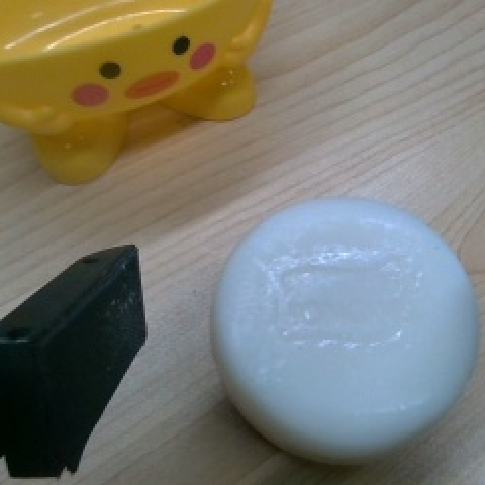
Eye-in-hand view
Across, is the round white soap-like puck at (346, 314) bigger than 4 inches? No.
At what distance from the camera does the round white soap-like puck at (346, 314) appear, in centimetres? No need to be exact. Approx. 10 centimetres.
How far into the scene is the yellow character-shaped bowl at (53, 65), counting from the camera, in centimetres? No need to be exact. Approx. 11 centimetres.
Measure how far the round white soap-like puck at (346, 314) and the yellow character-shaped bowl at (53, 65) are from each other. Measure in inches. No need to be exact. Approx. 4 inches.
